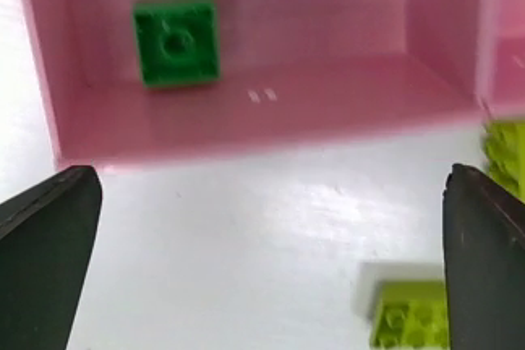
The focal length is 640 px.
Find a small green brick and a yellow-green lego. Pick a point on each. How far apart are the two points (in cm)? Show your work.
Small green brick: at (177, 29), depth ≈ 24.7 cm
Yellow-green lego: at (410, 318), depth ≈ 32.7 cm
Difference in the image plane ≈ 17.5 cm
Depth difference = 32.7 − 24.7 = 8.0 cm
Distance = √(difference in the image plane² + depth difference²) = √(17.5² + 8.0²) = 19.2 cm
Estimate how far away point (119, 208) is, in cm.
29.7
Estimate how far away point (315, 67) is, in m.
0.279
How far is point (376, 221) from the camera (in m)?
0.323
